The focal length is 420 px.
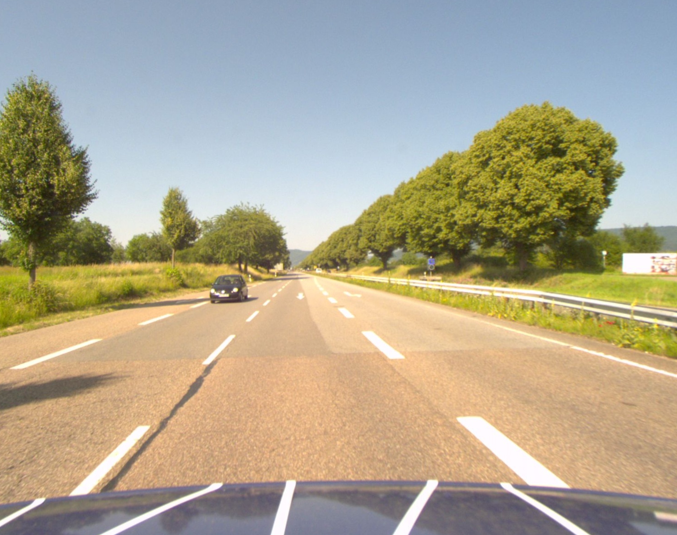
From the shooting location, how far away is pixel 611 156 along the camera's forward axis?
36585mm

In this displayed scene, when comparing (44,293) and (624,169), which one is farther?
(624,169)

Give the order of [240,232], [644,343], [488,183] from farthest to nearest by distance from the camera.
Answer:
1. [240,232]
2. [488,183]
3. [644,343]

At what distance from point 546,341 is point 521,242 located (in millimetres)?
34882

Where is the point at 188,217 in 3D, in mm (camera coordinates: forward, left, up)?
(34223, 12869, 4163)

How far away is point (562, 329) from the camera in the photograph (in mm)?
9938

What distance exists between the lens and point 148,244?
73830 millimetres

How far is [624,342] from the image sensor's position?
8.02 metres

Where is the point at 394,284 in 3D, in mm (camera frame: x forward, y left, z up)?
(26421, -3228, -1096)

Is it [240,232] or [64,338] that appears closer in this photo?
[64,338]

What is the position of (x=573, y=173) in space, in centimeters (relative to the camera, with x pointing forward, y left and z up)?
(3649, -1865, 754)

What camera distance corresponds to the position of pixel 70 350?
9.01m

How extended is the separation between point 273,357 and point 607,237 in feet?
173

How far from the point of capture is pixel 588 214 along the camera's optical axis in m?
36.6

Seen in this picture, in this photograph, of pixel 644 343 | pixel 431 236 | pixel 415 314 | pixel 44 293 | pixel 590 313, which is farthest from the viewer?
pixel 431 236

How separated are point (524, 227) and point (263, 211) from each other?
121 ft

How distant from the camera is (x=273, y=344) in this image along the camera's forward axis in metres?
9.32

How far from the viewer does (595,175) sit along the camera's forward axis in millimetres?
39261

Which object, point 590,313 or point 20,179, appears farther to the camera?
point 20,179

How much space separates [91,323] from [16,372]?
761cm

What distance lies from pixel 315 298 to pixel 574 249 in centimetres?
3889

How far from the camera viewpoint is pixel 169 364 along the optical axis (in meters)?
7.54

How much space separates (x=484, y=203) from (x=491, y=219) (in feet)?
6.18
